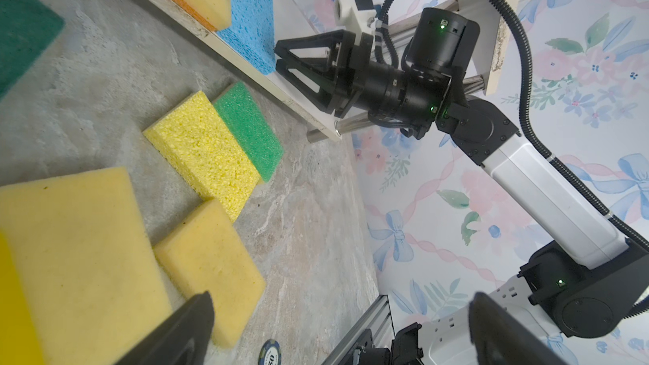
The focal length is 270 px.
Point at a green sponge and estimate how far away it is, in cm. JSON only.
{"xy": [236, 107], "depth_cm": 33.9}
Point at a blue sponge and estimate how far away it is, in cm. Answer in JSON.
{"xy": [249, 35], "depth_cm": 28.9}
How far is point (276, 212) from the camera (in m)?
0.396
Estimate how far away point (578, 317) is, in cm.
31.6
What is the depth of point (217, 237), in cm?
26.6
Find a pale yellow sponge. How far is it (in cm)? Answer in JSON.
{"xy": [204, 258], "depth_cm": 24.8}
